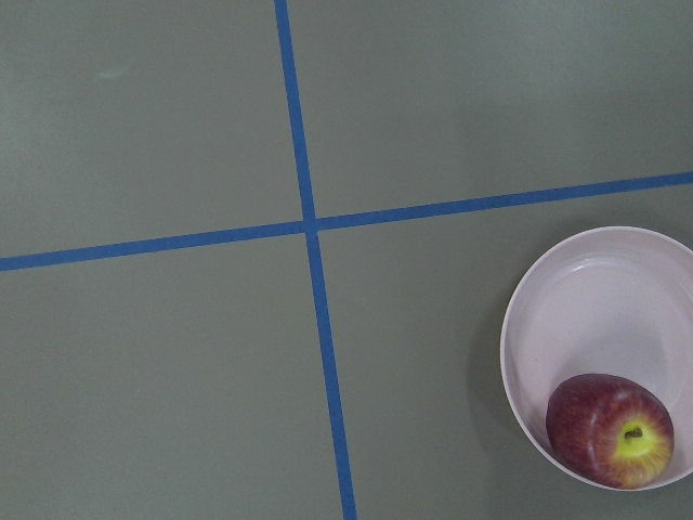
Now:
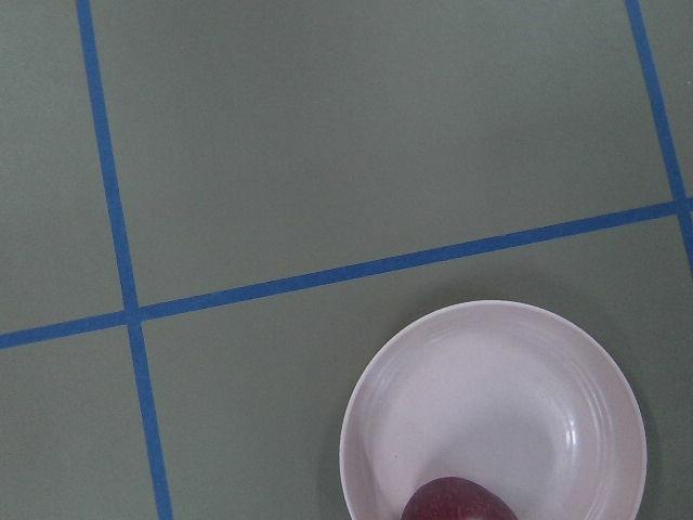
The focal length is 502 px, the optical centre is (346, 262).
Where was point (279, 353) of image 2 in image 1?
[437, 266]
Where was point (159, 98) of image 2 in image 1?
[340, 42]
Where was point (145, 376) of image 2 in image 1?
[319, 279]
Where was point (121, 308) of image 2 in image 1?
[301, 218]
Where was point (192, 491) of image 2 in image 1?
[357, 382]
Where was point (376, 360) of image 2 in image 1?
[532, 269]
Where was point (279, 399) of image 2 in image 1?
[436, 306]
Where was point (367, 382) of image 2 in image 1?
[521, 290]
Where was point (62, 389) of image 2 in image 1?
[244, 286]
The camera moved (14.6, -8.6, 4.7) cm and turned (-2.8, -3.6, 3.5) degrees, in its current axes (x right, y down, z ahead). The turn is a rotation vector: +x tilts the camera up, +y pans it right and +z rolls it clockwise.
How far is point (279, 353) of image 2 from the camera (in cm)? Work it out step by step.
In image 1: (437, 266)
Lens distortion: small
With the camera's turn undone = (437, 266) rotated by (2.8, 3.6, -3.5) degrees = (469, 235)
Parallax in x = 469 - 279 = 190 px
Pixels from centre = 469 - 346 = 123 px
Depth = (focal length × move right - pixels from centre × move ahead) / parallax = (502 × 14.6 - 123 × 4.7) / 190 = (7329.2 - 578.1) / 190 = 6751.1 / 190 = 35.5 cm
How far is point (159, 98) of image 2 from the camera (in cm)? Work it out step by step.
In image 1: (340, 42)
Lens distortion: small
With the camera's turn undone = (340, 42) rotated by (2.8, 3.6, -3.5) degrees = (357, 12)
Parallax in x = 357 - 159 = 198 px
Pixels from centre = 357 - 346 = 11 px
Depth = (focal length × move right - pixels from centre × move ahead) / parallax = (502 × 14.6 - 11 × 4.7) / 198 = (7329.2 - 51.7) / 198 = 7277.5 / 198 = 36.8 cm
